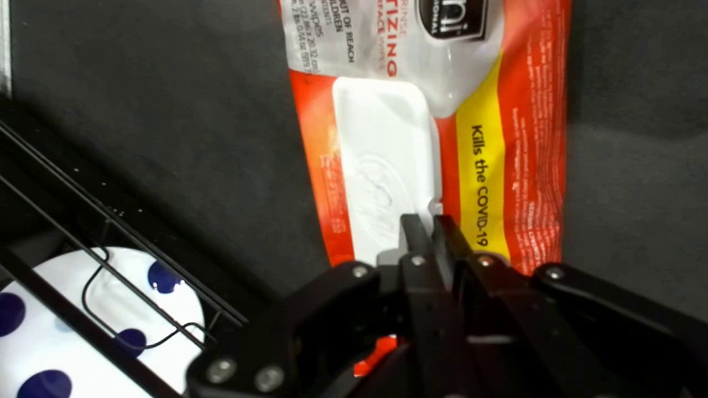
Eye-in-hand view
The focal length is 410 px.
Q1. what's the real distance the wipes pack seen at (x=451, y=149) to the point at (x=255, y=161)
Round it.
A1. I'd say 16 cm.

Q2. Let me know how far beyond the wipes pack seen at (x=451, y=149) the point at (x=99, y=376) sits along the viewing direction. Round it.
A2. Close to 11 cm.

Q3. Depth to the point at (x=520, y=129), please. Round it.
A3. 17 cm, roughly.

Q4. Check if the point at (x=100, y=334) is closer to camera than the point at (x=172, y=296).
A4. yes

Q5. How far away from the viewer does the point at (x=255, y=161) sit? Round it.
A5. I'd estimate 29 cm.

Q6. From the camera's point of view, is the point at (x=322, y=250) more than 57 cm away?
A6. no

